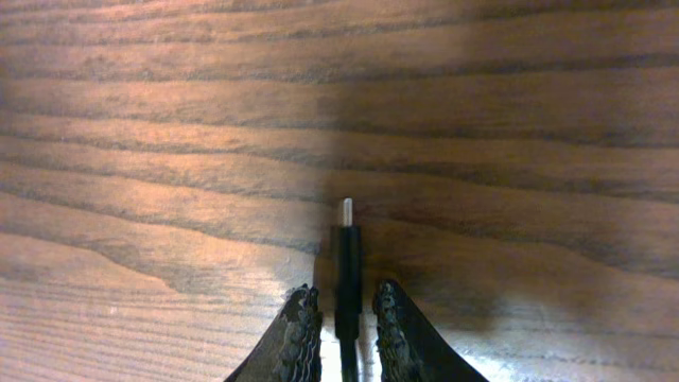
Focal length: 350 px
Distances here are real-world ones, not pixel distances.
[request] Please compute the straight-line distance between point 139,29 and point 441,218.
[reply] The segment joining point 139,29 and point 441,218 has a length of 108 millimetres.
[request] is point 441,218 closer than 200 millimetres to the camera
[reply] Yes
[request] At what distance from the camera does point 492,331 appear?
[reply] The camera sees point 492,331 at a depth of 91 millimetres.
